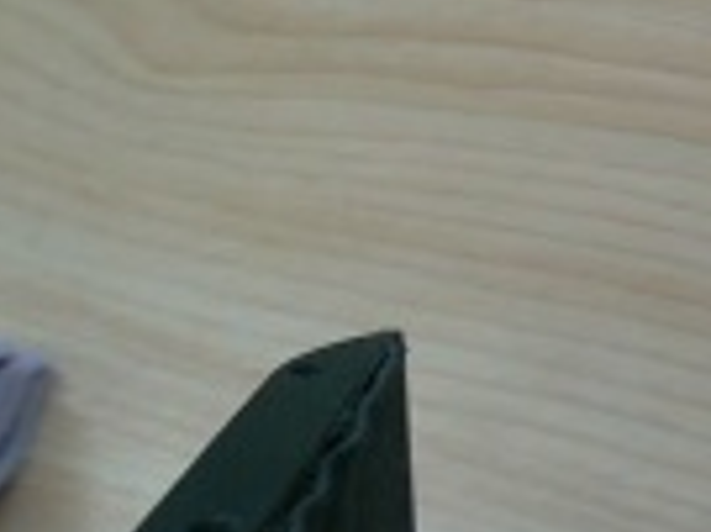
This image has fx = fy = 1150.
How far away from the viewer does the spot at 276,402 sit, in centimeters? 9.0 centimeters
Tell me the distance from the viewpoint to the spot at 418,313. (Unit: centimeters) 17.0 centimeters
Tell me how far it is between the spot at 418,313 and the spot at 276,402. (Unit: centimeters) 8.1 centimeters
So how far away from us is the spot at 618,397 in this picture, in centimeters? 15.0 centimeters
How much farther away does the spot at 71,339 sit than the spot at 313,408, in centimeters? 9.8 centimeters
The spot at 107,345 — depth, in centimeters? 18.3 centimeters
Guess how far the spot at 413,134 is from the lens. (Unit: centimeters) 19.3 centimeters
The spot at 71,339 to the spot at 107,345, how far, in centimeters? 0.7 centimeters
